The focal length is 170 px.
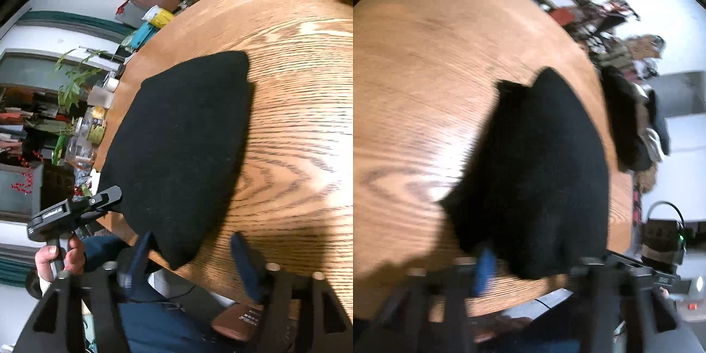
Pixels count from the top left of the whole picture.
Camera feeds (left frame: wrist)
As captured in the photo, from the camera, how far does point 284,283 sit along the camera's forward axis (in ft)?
0.166

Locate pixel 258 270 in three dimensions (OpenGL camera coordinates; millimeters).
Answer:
(39, -45, -65)

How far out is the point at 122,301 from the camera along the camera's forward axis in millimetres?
63

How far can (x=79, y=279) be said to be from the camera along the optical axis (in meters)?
0.064

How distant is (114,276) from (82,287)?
19mm

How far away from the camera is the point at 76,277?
2.57 inches

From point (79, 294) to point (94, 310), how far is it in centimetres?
2.4

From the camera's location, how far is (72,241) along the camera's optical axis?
0.182 metres

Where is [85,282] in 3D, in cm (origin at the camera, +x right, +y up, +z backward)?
(-4.6, -5.1, -6.2)

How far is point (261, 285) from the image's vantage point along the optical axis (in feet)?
0.188

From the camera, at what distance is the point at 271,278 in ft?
0.191

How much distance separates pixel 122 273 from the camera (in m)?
0.070
